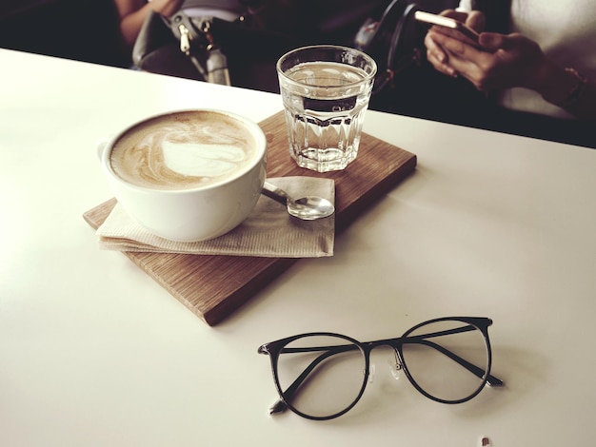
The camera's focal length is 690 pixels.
What's the distance from my viewpoint to the smartphone at pixel <447, 24>?
=> 71 cm.
Could you figure out which of the clear drinking glass at pixel <325, 103> and the eyeglasses at pixel <347, 366> is farther away?
=> I think the clear drinking glass.
Can I get the width of the eyeglass lens at pixel <321, 375>?
=> Best guess: 5 cm.
